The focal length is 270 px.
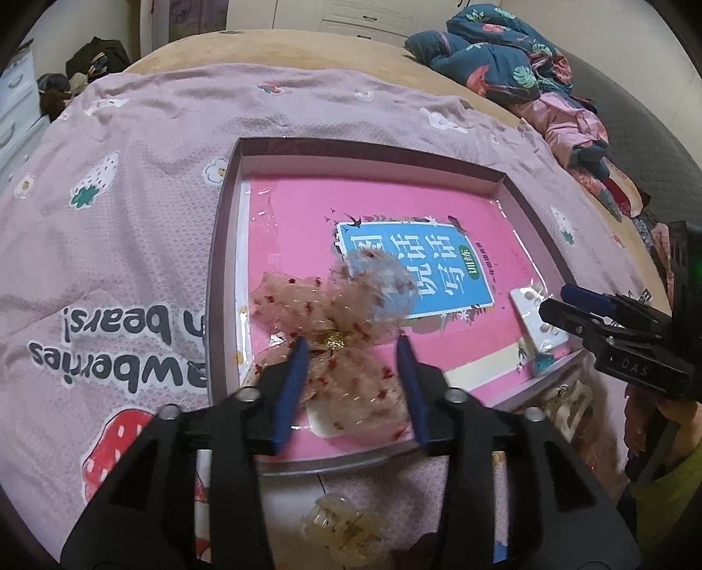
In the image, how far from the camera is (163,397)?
111mm

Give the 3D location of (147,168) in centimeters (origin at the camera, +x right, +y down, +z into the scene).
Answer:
(-18.4, -10.0, 17.7)

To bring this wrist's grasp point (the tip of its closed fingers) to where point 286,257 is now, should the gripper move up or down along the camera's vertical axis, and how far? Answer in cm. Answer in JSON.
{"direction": "up", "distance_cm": 5.0}

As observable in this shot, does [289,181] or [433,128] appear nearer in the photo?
[289,181]

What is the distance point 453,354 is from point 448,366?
1.0cm

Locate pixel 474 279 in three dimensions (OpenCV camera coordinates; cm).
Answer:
(10.4, -0.1, 21.2)

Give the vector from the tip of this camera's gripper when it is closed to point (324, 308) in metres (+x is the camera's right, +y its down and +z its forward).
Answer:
(-0.013, -0.020, 0.007)

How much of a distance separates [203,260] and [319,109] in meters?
0.247

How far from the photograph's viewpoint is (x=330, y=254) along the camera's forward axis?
189 mm

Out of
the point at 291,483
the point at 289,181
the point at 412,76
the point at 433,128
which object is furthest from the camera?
the point at 412,76

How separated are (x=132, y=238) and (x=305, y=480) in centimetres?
19.1

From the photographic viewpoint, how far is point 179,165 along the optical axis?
18.9 cm

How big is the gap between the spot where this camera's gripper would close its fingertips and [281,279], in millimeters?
53

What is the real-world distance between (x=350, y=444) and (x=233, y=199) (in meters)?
0.177

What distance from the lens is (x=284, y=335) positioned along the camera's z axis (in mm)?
148

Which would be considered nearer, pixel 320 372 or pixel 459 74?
pixel 320 372

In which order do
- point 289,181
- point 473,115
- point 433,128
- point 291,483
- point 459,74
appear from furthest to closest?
point 459,74
point 473,115
point 433,128
point 289,181
point 291,483

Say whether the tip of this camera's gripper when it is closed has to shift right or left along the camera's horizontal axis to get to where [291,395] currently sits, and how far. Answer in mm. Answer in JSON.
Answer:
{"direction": "left", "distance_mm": 20}

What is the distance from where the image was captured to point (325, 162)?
8.86 inches

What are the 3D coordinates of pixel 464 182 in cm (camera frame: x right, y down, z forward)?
(13.0, -11.2, 27.6)

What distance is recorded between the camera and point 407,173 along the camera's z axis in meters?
0.254

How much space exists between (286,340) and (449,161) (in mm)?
239

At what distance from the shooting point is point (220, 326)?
0.396ft

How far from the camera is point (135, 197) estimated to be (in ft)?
0.525

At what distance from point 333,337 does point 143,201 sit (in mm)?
182

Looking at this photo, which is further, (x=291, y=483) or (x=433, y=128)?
(x=433, y=128)

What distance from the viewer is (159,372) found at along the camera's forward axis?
0.382ft
